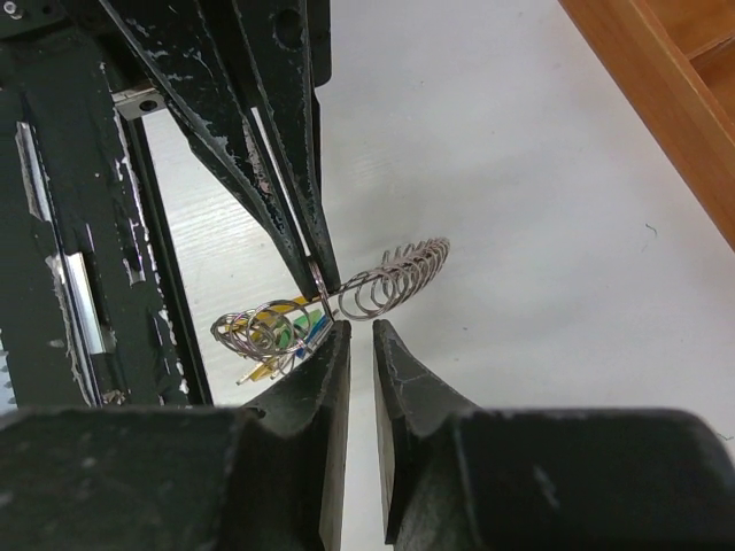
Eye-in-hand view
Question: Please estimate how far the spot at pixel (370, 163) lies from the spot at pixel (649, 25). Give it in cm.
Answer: around 17.5 cm

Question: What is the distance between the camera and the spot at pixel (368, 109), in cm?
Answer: around 29.9 cm

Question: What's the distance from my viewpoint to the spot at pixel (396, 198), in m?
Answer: around 0.295 m

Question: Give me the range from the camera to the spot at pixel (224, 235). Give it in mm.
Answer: around 298 mm

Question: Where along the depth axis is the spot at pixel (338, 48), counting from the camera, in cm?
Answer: around 30.2 cm

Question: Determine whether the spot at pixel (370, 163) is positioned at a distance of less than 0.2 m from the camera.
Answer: no

